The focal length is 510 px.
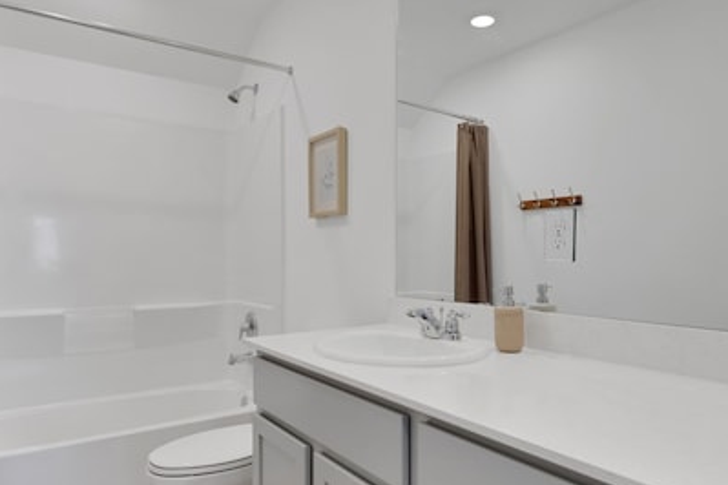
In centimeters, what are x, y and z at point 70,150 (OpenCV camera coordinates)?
(-164, -51, 304)

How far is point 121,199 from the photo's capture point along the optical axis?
319 centimetres

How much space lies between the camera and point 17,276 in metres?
2.86

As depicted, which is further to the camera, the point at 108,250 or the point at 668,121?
the point at 108,250

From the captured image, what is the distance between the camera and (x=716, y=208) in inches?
41.0

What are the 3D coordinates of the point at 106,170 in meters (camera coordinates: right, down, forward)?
(-1.49, -0.41, 3.15)

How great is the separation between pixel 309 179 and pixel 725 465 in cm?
210

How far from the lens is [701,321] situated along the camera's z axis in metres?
1.05

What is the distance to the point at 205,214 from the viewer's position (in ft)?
11.4

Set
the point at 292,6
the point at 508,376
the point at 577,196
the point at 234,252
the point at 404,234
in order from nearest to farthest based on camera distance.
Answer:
1. the point at 508,376
2. the point at 577,196
3. the point at 404,234
4. the point at 292,6
5. the point at 234,252

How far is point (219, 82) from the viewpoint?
3.47 m

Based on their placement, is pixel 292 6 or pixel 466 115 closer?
pixel 466 115

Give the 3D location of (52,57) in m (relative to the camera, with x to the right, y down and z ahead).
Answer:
(-1.70, -1.01, 3.01)

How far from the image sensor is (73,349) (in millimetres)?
2952

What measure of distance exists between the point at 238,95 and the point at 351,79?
125 centimetres

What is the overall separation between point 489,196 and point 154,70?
8.26 ft

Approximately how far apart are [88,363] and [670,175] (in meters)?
3.04

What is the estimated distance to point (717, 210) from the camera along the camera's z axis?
1039mm

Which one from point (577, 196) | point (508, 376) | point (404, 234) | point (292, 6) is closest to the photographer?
point (508, 376)

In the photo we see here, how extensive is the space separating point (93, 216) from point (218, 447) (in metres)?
1.75

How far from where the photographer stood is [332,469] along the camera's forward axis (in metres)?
1.17

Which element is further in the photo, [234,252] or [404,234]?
[234,252]

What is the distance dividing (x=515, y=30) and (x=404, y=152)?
580 mm
